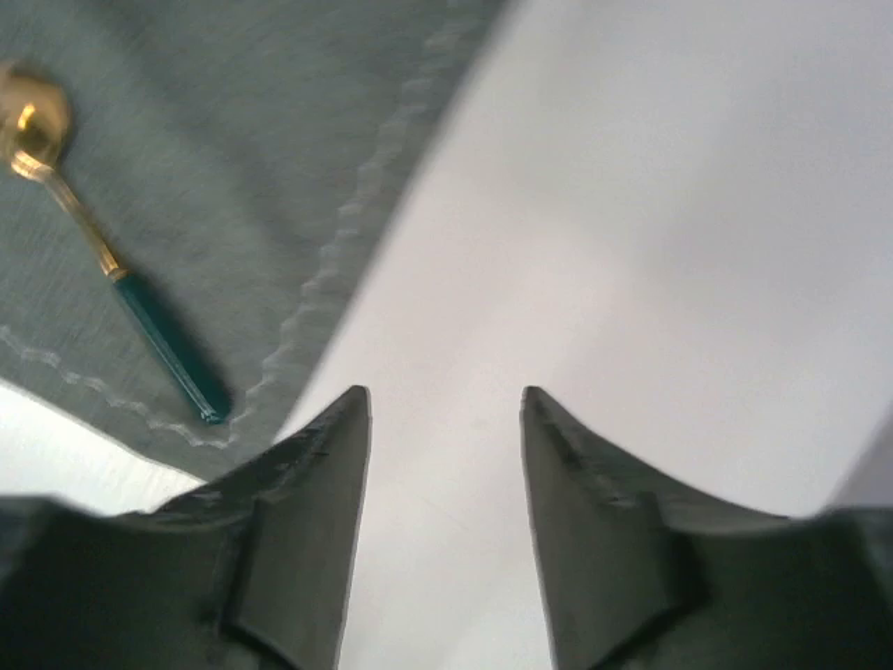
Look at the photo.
required lateral move for the green-handled utensil at column 35, row 112: Left
lateral correction for the glossy green rounded utensil handle at column 182, row 356: Left
end effector advance needed to reach the green-handled utensil at column 35, row 112: 6.0 inches
